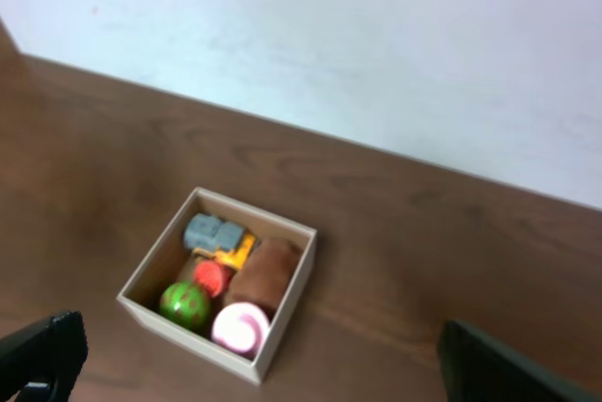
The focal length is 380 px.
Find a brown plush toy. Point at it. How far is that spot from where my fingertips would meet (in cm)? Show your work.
Where the fingertips would meet: pixel (257, 344), depth ≈ 9.5 cm
Brown plush toy: pixel (259, 282), depth ≈ 47.3 cm
Forward = object depth − fingertip depth = 47.3 − 9.5 = 37.8 cm
Right of the fingertips ≈ 0.2 cm
Down from the fingertips ≈ 6.0 cm
Straight-line distance = √(forward² + right² + down²) = √(37.8² + 0.2² + 6.0²) = 38.3 cm
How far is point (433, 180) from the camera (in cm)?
65.6
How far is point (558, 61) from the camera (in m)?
0.47
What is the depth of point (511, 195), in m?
0.63
